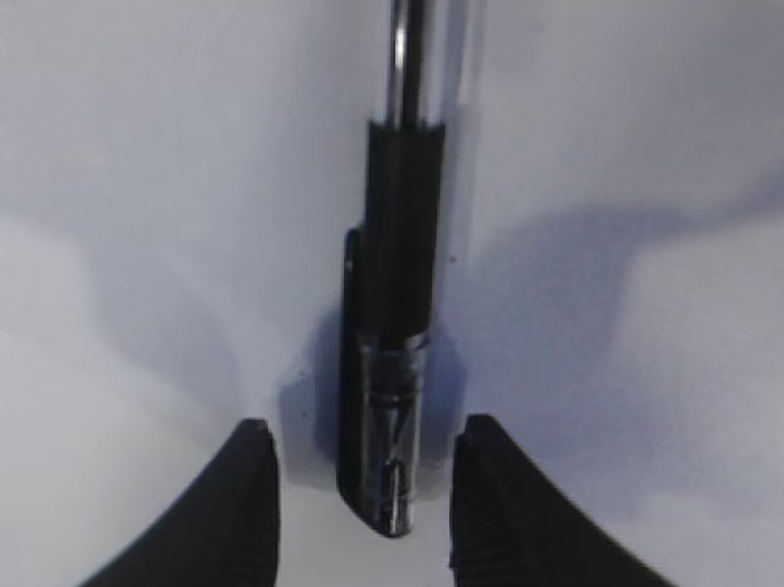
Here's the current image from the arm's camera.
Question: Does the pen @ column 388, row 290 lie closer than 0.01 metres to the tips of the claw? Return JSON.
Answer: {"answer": false}

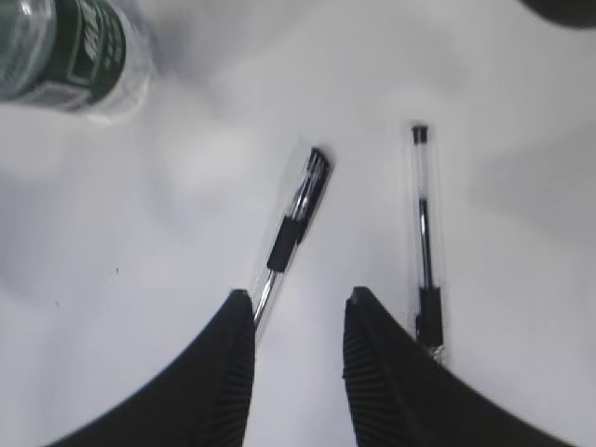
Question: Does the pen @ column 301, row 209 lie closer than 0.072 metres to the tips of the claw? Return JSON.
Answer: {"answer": false}

